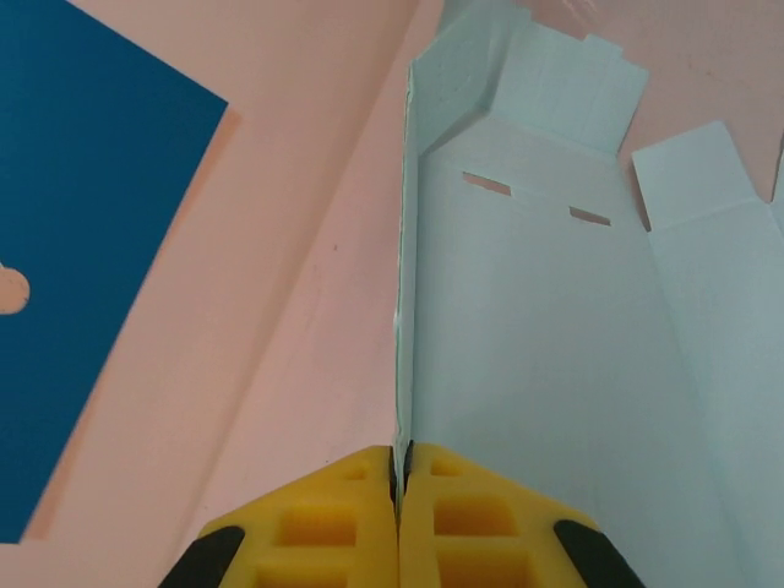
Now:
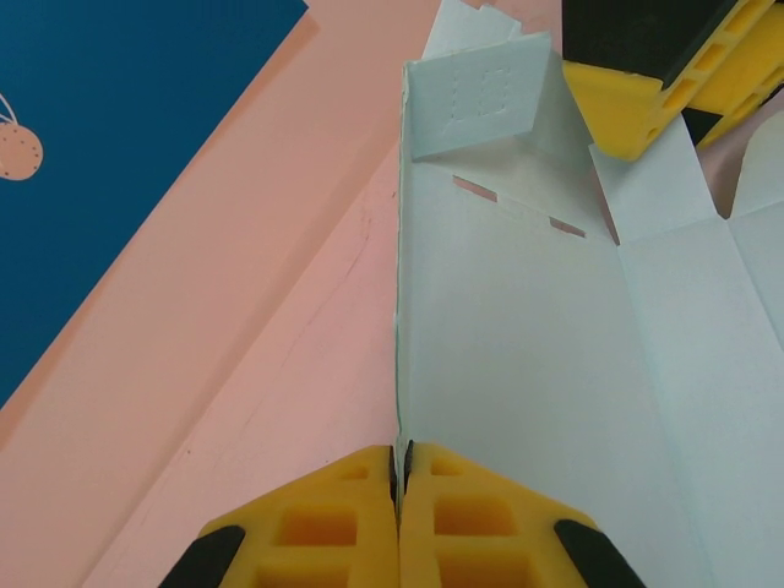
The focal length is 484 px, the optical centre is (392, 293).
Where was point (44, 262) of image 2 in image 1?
[48, 375]
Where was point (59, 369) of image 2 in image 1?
[80, 461]
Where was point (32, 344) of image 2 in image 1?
[52, 445]
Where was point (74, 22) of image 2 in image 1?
[32, 174]
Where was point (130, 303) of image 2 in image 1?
[128, 392]
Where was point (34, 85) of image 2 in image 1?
[11, 233]
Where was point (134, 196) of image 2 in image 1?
[112, 302]
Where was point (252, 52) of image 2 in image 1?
[188, 154]
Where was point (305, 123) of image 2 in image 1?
[249, 201]
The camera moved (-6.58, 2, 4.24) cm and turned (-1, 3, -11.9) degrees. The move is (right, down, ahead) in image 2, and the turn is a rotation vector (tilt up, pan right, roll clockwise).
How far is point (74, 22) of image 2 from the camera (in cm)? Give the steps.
Match in image 1: (32, 174)
Lens distortion: small
Without the rotation = (32, 174) rotated by (1, -3, 11.9) degrees = (24, 82)
Disparity in y = 82 - 22 = 60 px
Pixels from centre = 82 - 293 = -211 px
Depth = (focal length * move down - pixels from centre * move ahead) / disparity = (484 * 2 - (-211) * 4.24) / 60 = (968 - (-894.64)) / 60 = 1862.64 / 60 = 31.0 cm
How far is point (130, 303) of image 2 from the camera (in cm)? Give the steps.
Match in image 1: (128, 392)
Lens distortion: small
Without the rotation = (128, 392) rotated by (1, -3, 11.9) degrees = (80, 325)
Disparity in x = 80 - 130 = -50 px
Pixels from centre = 80 - 392 = -312 px
Depth = (focal length * move right - pixels from centre * move ahead) / disparity = (484 * (-6.58) - (-312) * 4.24) / (-50) = (-3184.72 - (-1322.88)) / (-50) = -1861.84 / (-50) = 37.2 cm
